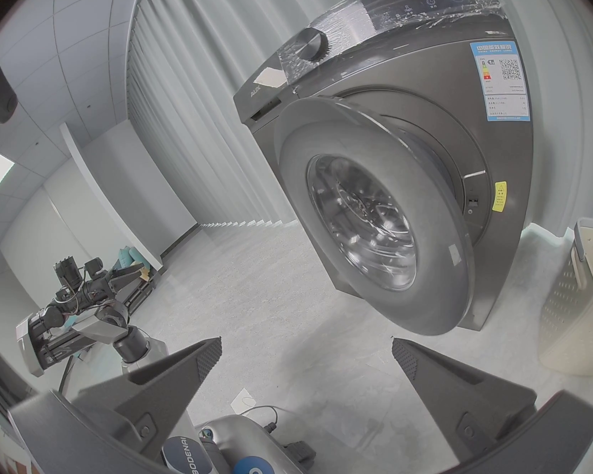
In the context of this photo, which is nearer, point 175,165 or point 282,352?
point 282,352

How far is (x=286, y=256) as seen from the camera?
50.05 inches

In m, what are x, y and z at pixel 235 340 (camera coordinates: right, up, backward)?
(-0.319, -0.533, -0.854)

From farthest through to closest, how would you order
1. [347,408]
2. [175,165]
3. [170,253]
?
[170,253] > [175,165] > [347,408]

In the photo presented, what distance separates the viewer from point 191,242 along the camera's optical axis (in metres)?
3.093

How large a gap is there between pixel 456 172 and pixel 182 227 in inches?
170.73

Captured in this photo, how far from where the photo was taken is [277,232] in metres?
1.661

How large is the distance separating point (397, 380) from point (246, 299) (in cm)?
92.0

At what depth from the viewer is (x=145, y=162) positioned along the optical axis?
9.623ft

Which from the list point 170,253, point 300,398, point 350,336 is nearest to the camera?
point 300,398

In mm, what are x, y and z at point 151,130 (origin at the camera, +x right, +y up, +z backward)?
(-2229, 1660, -2194)

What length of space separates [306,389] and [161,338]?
1.321 meters

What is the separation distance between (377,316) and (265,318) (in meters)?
0.552

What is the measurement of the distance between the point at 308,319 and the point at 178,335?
1027mm

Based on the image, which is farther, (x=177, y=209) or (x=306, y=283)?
(x=177, y=209)

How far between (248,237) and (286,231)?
1.713 ft

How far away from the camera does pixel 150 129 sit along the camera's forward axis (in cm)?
218.8

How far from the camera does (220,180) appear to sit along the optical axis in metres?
1.910

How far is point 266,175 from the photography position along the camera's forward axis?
4.666 feet

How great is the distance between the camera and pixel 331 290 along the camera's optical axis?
0.850 metres

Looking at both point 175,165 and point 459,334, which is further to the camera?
point 175,165

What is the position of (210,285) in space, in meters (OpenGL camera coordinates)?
(-0.739, -0.410, -1.466)

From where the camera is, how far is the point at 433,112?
20.6cm
